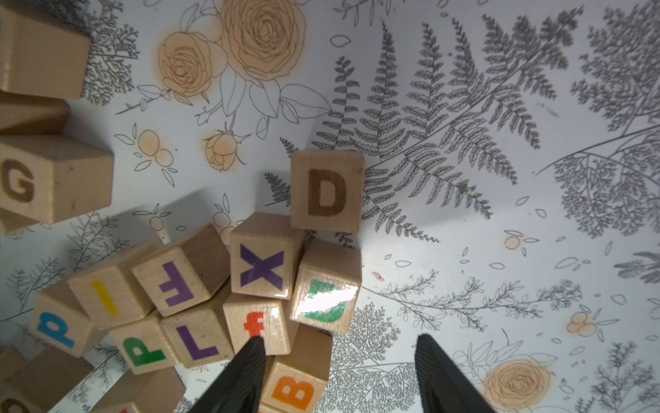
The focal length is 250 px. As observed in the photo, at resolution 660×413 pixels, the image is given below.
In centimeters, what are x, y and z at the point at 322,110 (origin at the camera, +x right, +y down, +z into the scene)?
(-0.3, -4.4, 12.2)

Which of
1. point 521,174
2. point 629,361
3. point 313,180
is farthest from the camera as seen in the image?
point 629,361

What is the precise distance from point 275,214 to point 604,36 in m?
0.169

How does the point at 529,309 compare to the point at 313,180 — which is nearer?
the point at 313,180

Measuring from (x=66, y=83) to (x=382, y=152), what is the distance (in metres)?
0.153

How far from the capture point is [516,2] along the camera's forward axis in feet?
0.340

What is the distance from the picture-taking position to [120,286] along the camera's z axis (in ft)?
0.403

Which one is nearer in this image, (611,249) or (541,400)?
(611,249)

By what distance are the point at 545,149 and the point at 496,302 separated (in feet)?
0.266

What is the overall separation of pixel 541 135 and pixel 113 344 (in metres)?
0.283

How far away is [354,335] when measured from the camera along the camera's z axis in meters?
0.155

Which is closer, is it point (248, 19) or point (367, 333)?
point (248, 19)

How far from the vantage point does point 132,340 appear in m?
0.132

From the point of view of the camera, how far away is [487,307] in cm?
14.2

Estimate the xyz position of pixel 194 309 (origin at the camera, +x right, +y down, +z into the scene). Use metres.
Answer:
(-0.067, 0.048, 0.124)

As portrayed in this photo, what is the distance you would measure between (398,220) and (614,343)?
0.148m

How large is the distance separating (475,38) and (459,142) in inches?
1.66

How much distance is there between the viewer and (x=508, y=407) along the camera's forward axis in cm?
15.9

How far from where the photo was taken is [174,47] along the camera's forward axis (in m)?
0.121

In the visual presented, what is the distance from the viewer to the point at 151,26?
119mm

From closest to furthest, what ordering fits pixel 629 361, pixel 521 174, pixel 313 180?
pixel 313 180 < pixel 521 174 < pixel 629 361

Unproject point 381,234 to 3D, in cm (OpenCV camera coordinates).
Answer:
(2.9, 1.5, 13.6)

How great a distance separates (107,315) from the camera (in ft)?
0.422
